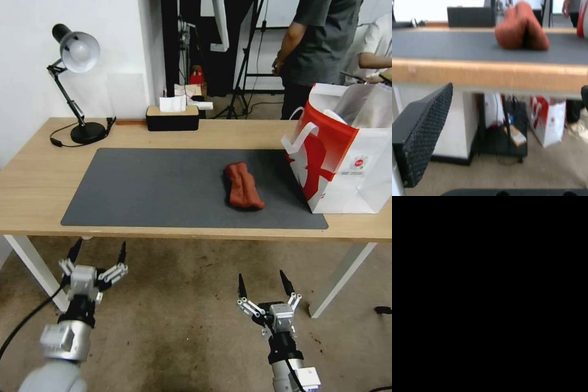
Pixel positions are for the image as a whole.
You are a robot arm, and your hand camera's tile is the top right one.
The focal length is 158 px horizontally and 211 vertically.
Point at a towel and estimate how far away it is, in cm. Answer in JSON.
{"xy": [522, 27], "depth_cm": 33.2}
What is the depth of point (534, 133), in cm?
145.6
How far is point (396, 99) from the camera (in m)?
1.036
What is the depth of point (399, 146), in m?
0.065
